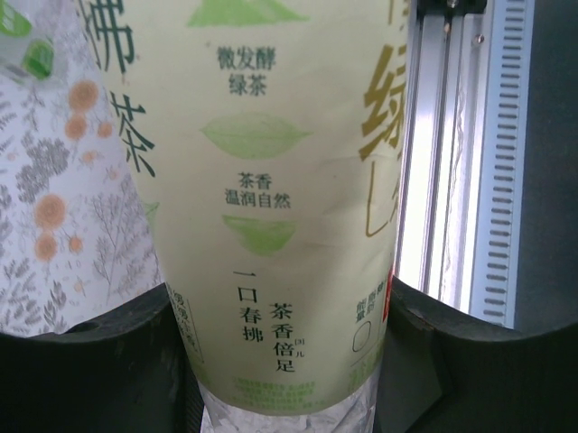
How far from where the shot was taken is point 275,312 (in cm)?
7.0

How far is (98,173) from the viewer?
414 mm

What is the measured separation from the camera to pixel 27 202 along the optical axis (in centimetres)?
42.1

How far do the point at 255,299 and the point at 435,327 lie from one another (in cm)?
4.1

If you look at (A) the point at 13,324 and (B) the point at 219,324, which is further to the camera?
(A) the point at 13,324

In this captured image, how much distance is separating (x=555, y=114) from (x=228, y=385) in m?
0.42

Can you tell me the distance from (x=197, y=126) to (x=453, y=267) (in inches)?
13.76

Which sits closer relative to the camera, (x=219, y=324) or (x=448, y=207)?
(x=219, y=324)

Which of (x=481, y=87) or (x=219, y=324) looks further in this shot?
(x=481, y=87)

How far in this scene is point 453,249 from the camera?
35.0 centimetres

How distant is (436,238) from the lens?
0.35m

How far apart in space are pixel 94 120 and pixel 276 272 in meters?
0.45

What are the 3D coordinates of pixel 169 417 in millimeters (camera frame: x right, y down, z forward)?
(-29, 50, 87)

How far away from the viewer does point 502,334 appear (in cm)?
7.0

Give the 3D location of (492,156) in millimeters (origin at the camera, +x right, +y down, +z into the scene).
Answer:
(211, -62, 358)

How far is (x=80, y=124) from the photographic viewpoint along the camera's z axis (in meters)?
0.43

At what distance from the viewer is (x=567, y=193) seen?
1.125 feet

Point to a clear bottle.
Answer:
[272, 180]
